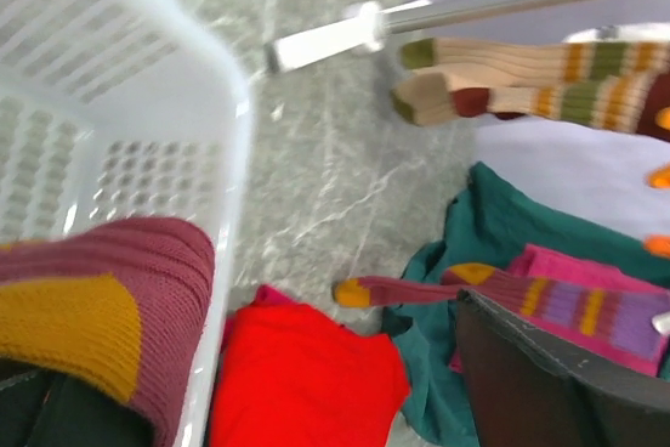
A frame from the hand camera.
(1) How far should the hand move laterally to line up with the sock at (103, 306)?
Options: 47 mm to the left | 47 mm to the right
Solution: 47 mm to the left
(2) How far would my fingertips travel in a straight line to get to the red cloth at (311, 394)?
Options: 148 mm | 321 mm
Solution: 321 mm
